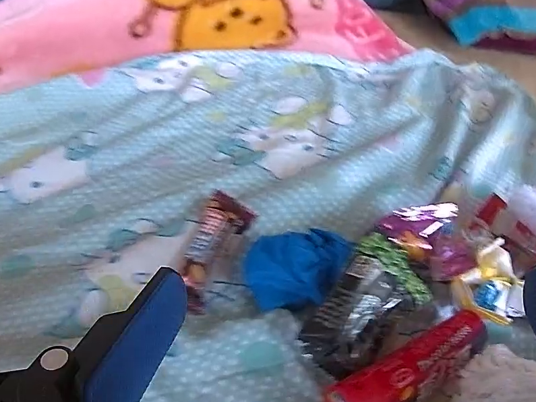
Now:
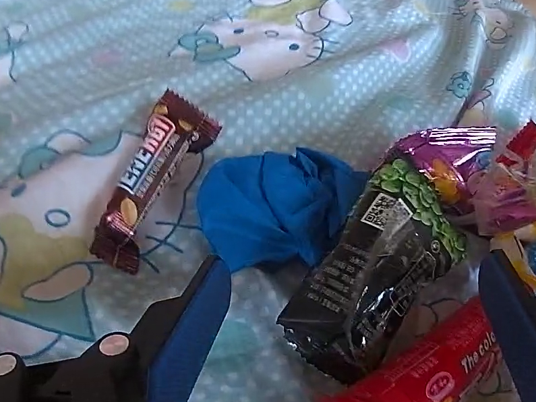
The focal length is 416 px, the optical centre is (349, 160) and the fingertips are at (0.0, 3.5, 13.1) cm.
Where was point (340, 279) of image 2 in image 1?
[334, 308]
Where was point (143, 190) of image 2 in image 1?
[207, 259]
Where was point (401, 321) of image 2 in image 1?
[383, 341]
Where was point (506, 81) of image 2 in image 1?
[483, 159]
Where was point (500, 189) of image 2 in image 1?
[450, 249]
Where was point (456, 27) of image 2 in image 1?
[443, 115]
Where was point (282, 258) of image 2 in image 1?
[300, 301]
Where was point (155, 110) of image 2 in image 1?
[208, 204]
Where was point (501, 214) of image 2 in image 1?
[453, 266]
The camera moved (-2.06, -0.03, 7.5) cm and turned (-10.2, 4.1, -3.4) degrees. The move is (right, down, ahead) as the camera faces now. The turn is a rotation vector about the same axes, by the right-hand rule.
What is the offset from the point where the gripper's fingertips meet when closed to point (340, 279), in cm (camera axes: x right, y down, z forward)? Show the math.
In image 1: (334, 308)
Lens distortion: too large to triangulate
Depth by eye ~ 12.2 cm
Right of the camera = (x - centre x) * depth / focal length = (340 - 349) * 12.2 / 416 = -0.3 cm
Down from the camera = (y - centre y) * depth / focal length = (279 - 160) * 12.2 / 416 = 3.5 cm
From the fingertips = (right, down, depth) - fingertips = (-0.3, 3.5, 12.2) - (0.0, 3.5, 13.1) = (-0.3, 0.0, -0.9) cm
Between the fingers? yes
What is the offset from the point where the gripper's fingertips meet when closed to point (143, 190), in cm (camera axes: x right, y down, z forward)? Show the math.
In image 1: (207, 259)
Lens distortion: too large to triangulate
Depth by eye ~ 14.1 cm
Right of the camera ~ -7.6 cm
Down from the camera ~ 1.1 cm
From the fingertips = (right, down, depth) - fingertips = (-7.6, 1.1, 14.1) - (0.0, 3.5, 13.1) = (-7.6, -2.4, 1.0) cm
Between the fingers? no
